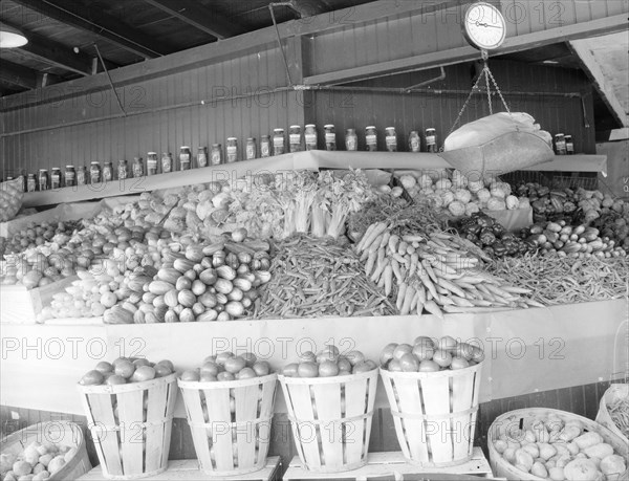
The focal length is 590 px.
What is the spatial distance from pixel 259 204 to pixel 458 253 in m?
1.82

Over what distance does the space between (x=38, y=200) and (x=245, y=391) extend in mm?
5189

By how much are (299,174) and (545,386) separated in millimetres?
2543

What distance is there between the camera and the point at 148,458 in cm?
335

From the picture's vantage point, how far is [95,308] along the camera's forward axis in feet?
14.0

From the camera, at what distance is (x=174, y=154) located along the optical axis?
7.00m

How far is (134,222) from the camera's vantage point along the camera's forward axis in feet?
20.0

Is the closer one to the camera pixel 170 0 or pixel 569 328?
pixel 569 328

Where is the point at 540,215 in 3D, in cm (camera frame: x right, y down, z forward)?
(229, -25, 602)

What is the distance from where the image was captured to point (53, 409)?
4141 mm

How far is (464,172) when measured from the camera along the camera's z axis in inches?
173

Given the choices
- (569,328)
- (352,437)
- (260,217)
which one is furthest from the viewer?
(260,217)

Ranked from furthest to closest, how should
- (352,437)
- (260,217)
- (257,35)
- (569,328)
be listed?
1. (257,35)
2. (260,217)
3. (569,328)
4. (352,437)

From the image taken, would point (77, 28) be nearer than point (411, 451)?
No

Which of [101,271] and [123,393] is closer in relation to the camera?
[123,393]

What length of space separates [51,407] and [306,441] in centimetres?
204

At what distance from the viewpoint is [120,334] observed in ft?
12.7

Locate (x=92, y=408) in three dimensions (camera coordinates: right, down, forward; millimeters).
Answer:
(-1218, 922, 3264)

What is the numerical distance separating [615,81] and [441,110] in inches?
91.2

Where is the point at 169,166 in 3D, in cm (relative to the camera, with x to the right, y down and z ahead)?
(-166, -85, 679)

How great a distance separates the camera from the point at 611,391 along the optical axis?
3.79 m

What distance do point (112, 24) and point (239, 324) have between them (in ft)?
13.0

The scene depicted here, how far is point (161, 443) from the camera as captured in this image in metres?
3.40
